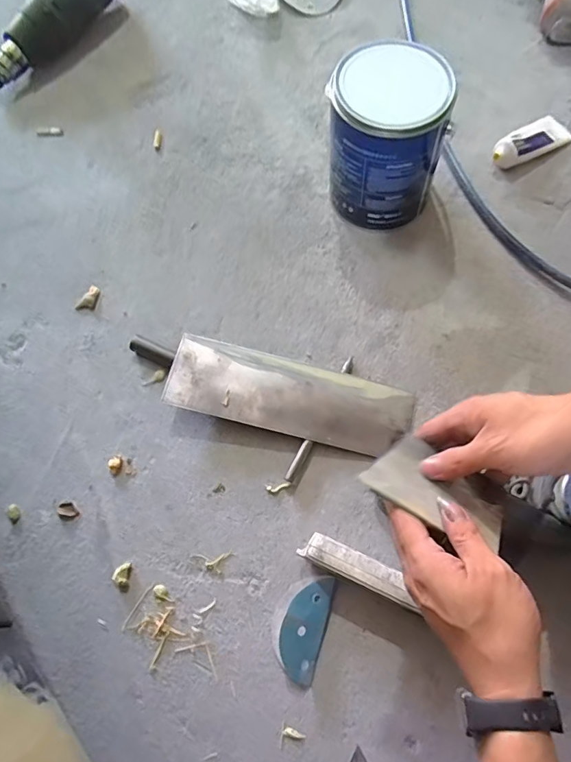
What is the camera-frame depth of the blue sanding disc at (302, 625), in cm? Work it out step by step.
Opposite edges: (325, 576), (295, 687)
Real size parallel to the image plane ≈ 13.1 cm
Size in the image = √((325 − 295)² + (687 − 576)²) = 115 px
Focal length ≈ 460 px
Depth = focal length × real size ÷ size in the image = 460 × 13.1 ÷ 115 = 52.4 cm
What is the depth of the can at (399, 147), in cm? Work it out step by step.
Opposite edges: (394, 40), (393, 229)
Real size parallel to the image plane ≈ 25.3 cm
Size in the image = √((394 − 393)² + (229 − 40)²) = 189 px
Depth = focal length × real size ÷ size in the image = 460 × 25.3 ÷ 189 = 61.6 cm
